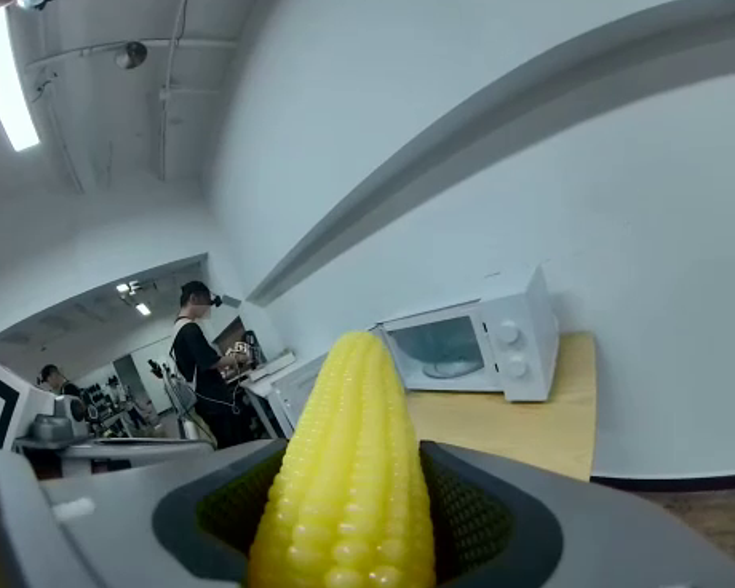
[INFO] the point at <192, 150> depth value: 219 cm
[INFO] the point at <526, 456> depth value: 33 cm
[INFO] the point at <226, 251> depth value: 263 cm
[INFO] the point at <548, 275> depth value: 67 cm
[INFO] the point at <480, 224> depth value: 80 cm
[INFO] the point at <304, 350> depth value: 217 cm
